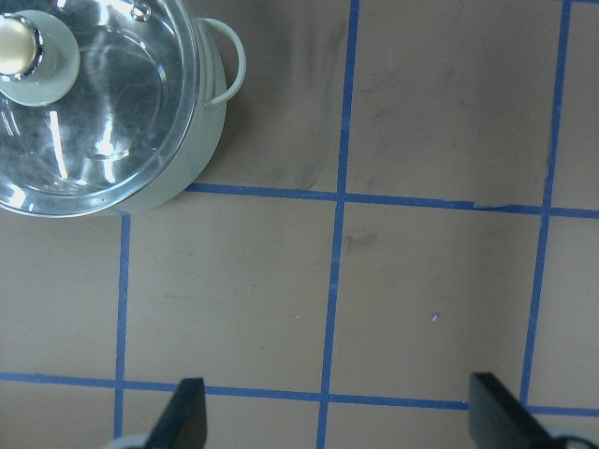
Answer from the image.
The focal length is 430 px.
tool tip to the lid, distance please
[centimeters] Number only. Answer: 35.7
